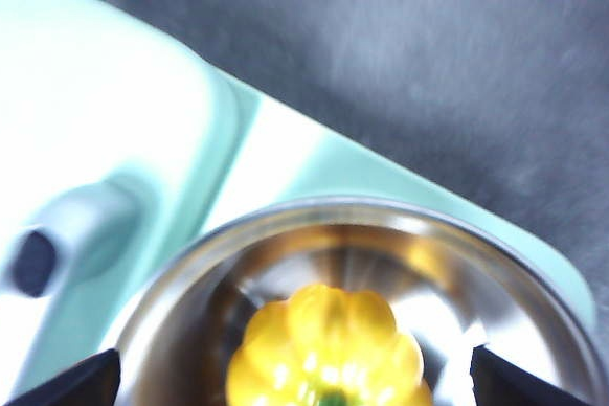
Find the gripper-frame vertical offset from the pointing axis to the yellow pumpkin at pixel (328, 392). 0.035 metres down
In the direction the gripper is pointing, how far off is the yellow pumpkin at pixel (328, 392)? roughly 0.032 metres
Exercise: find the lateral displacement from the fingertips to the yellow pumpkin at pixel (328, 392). 0.011 metres to the right
